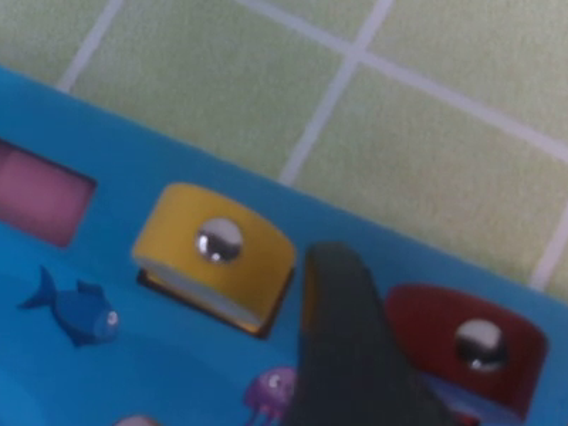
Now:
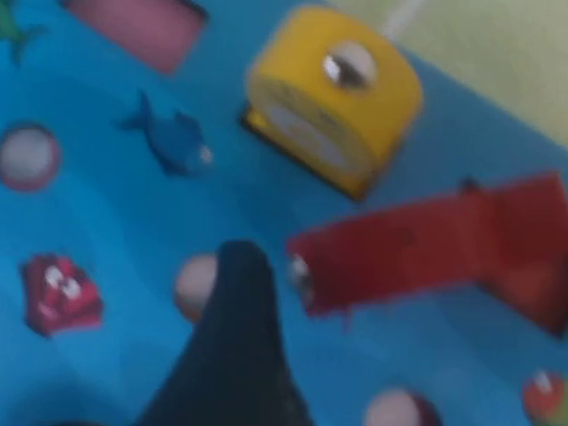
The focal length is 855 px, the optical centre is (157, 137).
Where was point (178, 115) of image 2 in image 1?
[80, 285]
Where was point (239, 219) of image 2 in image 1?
[153, 379]
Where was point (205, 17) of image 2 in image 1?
[94, 185]
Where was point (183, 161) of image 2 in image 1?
[91, 329]
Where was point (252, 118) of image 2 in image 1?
[150, 278]
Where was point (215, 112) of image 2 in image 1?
[114, 278]
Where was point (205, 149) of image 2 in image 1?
[111, 314]
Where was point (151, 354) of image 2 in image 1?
out of view
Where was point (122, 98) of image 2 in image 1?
[24, 279]
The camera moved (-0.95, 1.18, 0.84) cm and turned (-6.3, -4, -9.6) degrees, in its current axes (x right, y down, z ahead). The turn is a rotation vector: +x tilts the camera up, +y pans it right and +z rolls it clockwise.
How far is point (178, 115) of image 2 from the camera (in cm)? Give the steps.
In image 1: (80, 285)
Lens distortion: small
Corrected for the turn = (80, 285) rotated by (6.3, 4, 9.6) degrees = (125, 180)
Shift in y = 180 - 115 = 65 px
Pixels from centre = 180 - 137 = 43 px
Depth = (focal length × move down - pixels from centre × move ahead) / shift = (855 × 1.18 - 43 × 0.84) / 65 = (1008.9 - 36.12) / 65 = 972.78 / 65 = 15.0 cm
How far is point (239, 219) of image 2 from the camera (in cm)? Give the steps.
In image 1: (153, 379)
Lens distortion: small
Corrected for the turn = (153, 379) rotated by (6.3, 4, 9.6) degrees = (180, 282)
Shift in y = 282 - 219 = 63 px
Pixels from centre = 282 - 137 = 145 px
Depth = (focal length × move down - pixels from centre × move ahead) / shift = (855 × 1.18 - 145 × 0.84) / 63 = (1008.9 - 121.8) / 63 = 887.1 / 63 = 14.1 cm
